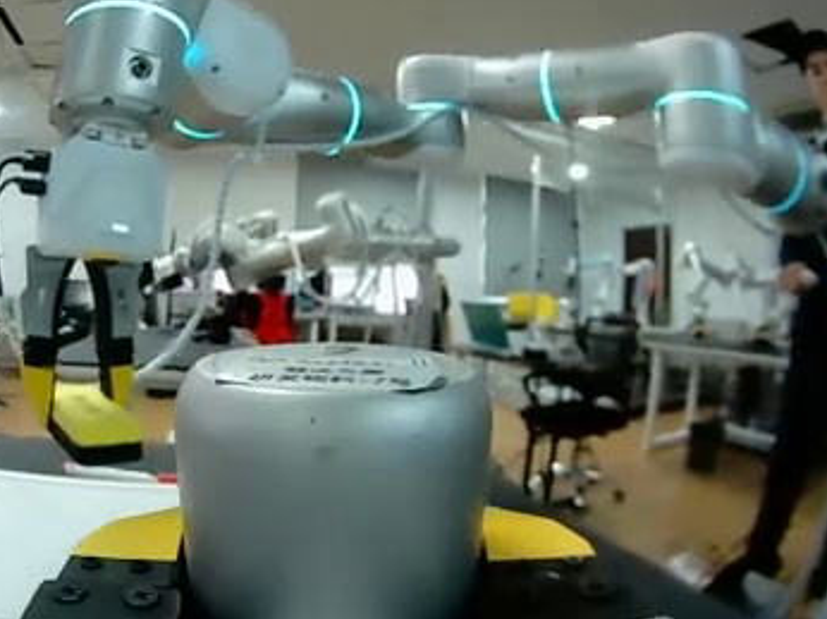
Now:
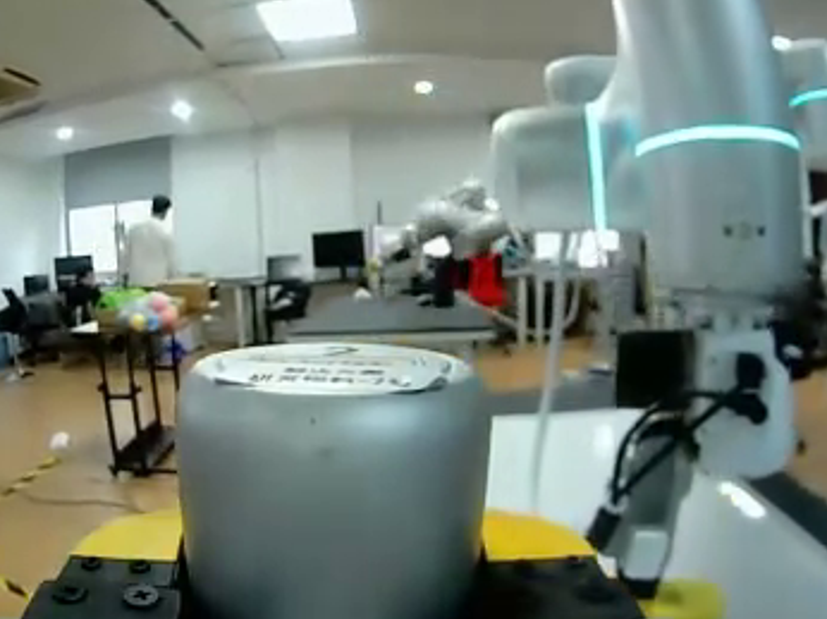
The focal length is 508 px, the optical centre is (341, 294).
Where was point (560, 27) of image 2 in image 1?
[388, 68]
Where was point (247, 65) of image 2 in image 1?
[59, 70]
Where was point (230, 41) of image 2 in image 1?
[47, 40]
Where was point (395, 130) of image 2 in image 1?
[201, 158]
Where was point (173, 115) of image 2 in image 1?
out of view
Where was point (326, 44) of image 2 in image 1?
hidden
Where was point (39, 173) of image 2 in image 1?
out of view
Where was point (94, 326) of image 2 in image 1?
out of view
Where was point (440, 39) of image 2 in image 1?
hidden
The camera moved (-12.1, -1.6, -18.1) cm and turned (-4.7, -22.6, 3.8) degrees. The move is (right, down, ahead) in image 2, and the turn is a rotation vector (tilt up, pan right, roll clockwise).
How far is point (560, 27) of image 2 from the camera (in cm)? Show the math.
In image 1: (388, 68)
Lens distortion: too large to triangulate
Depth by eye ~ 314.8 cm
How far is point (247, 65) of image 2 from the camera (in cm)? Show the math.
In image 1: (59, 70)
Lens distortion: too large to triangulate
Depth by eye ~ 377.0 cm
